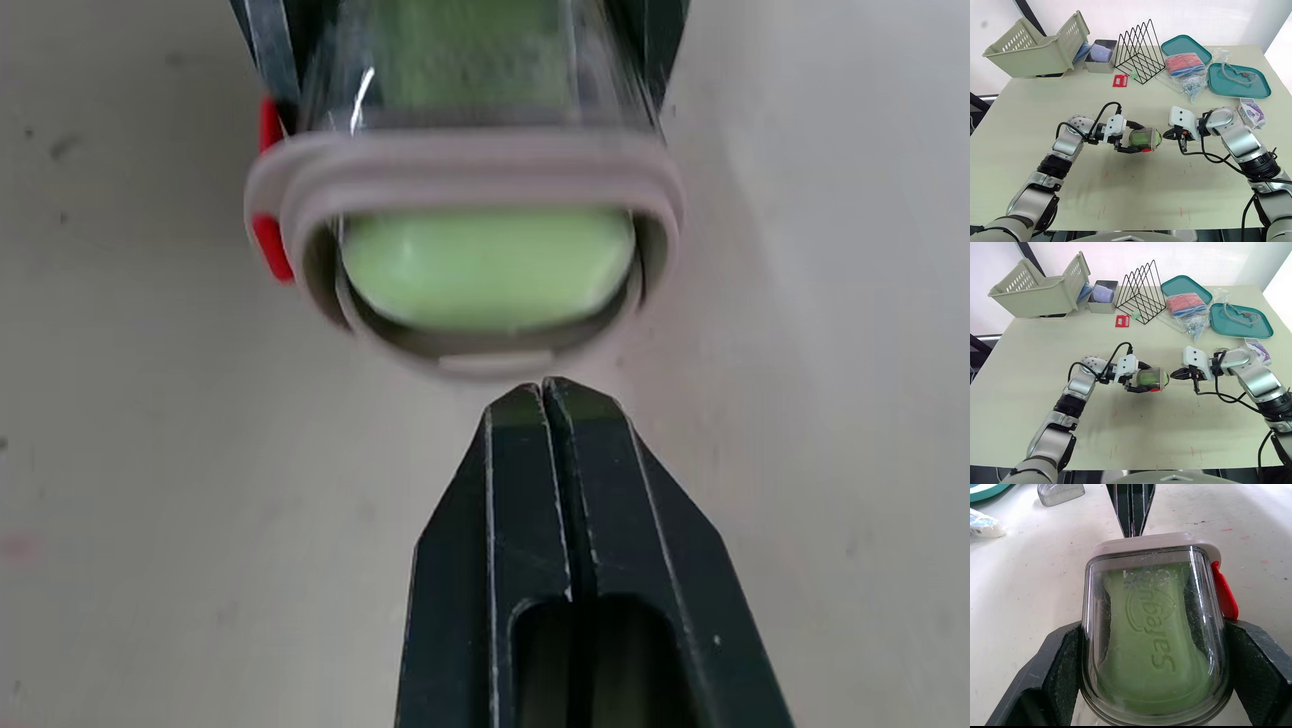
Determine whether the spot at pixel x=431, y=255 is located at a distance greater than 0.06 m from the camera.

yes

What is the distance between the camera and the green soap at x=488, y=270? [meters]

0.092 m

What depth would a depth sensor at the camera report for the spot at pixel x=538, y=52? [meters]

0.106 m

Who's closer to the camera, the spot at pixel x=756, y=322 or the spot at pixel x=557, y=475?

the spot at pixel x=557, y=475

What's the camera depth reading for the spot at pixel x=497, y=43? [meters]

0.106 m

Camera-to-spot at pixel x=393, y=129 range? [meters]

0.095 m

How far away does the spot at pixel x=440, y=65 sit from the point where this was shot? [meters]

0.103 m

Estimate the true distance between the green soap at x=488, y=270 and the spot at pixel x=557, y=475. [meters]

0.034 m

